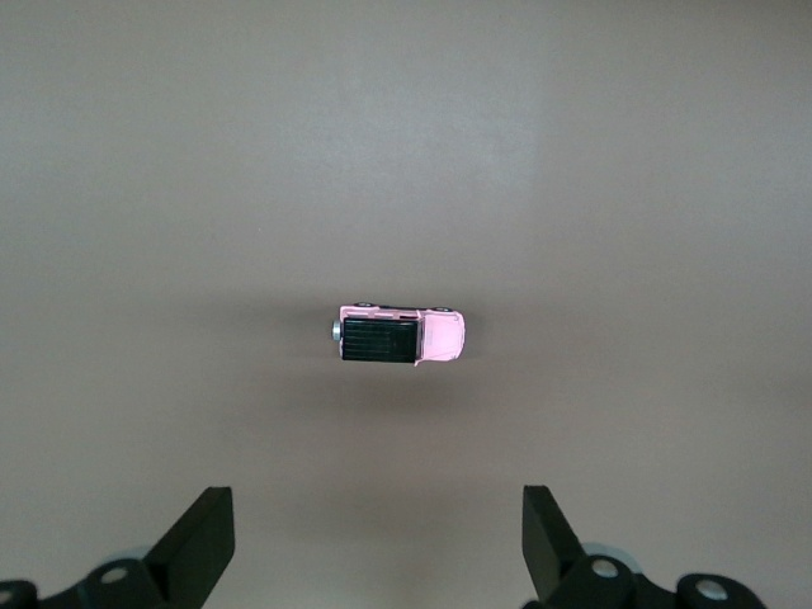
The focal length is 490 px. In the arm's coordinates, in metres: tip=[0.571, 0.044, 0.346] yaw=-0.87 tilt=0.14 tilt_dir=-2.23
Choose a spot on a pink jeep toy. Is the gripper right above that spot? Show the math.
Pink jeep toy: at (373, 333)
Going straight down, the gripper lands at: (389, 294)
Offset right in the picture ≈ -0.016 m
Offset up in the picture ≈ -0.028 m
Picture right, in the arm's axes = (cos(yaw), sin(yaw)) = (cos(-0.87), sin(-0.87)) = (0.645, -0.764)
Picture up, in the arm's axes = (-sin(yaw), cos(yaw)) = (0.764, 0.645)
Move = offset right × picture right + offset up × picture up = -0.016 × (0.645, -0.764) + (-0.028) × (0.764, 0.645) = (-0.032, -0.006) m
Target = tip + move = (0.571, 0.044) + (-0.032, -0.006) = (0.539, 0.038) m
Length of the move = √((-0.032)² + (-0.006)²) = 0.033 m
Lined up (within 0.02 m)? 0.033 ≥ 0.02, so no
